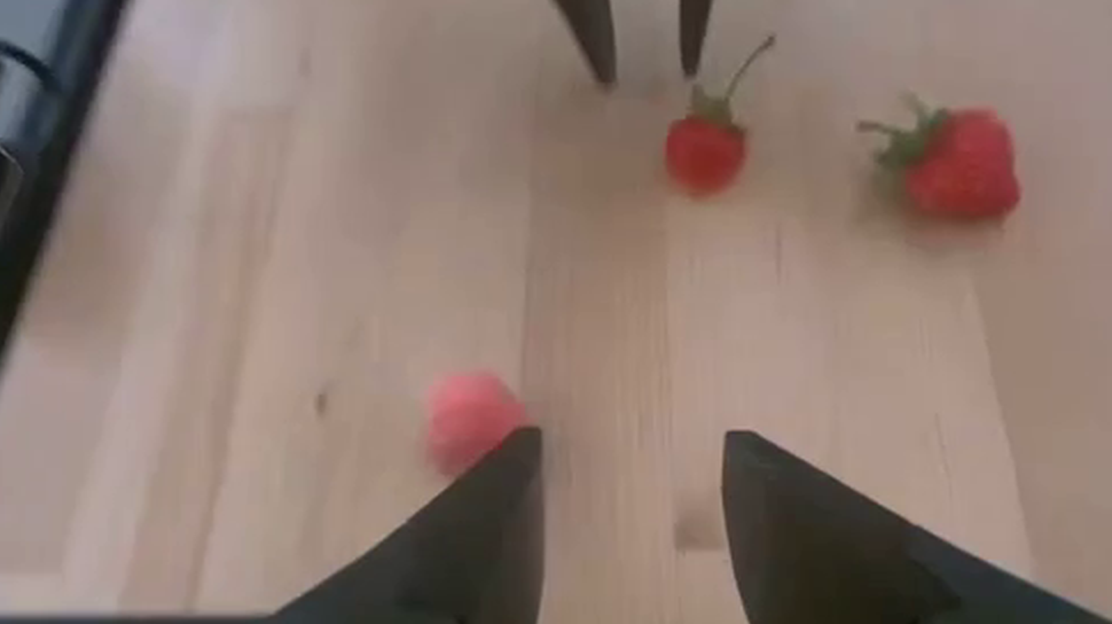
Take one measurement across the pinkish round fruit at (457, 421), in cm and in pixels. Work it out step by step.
Real size: about 3.1 cm
Edges: (424, 446), (507, 385)
Size in the image = sqrt((507 - 424)^2 + (446 - 385)^2) = 103 px
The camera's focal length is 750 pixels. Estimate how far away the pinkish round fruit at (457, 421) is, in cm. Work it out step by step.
Distance from the camera = focal length * real size / size in the image = 750 * 3.1 / 103 = 22.6 cm
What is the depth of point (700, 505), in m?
0.211
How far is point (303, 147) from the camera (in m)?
0.283
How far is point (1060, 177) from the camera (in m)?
0.240
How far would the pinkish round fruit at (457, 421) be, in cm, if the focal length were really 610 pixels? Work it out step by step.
Distance from the camera = focal length * real size / size in the image = 610 * 3.1 / 103 = 18.4 cm
